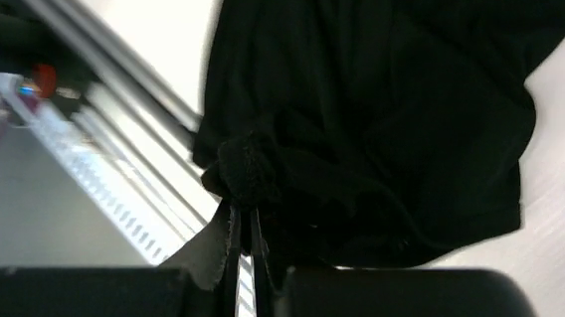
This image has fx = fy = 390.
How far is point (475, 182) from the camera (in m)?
0.244
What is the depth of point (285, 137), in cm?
30.1
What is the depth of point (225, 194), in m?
0.130
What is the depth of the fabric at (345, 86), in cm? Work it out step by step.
Real size ~ 23.4 cm
Edges: (206, 86), (523, 86)
Size in pixels = 523 - 206 = 317 px
Depth = focal length * real size / size in pixels = 390 * 23.4 / 317 = 28.8 cm
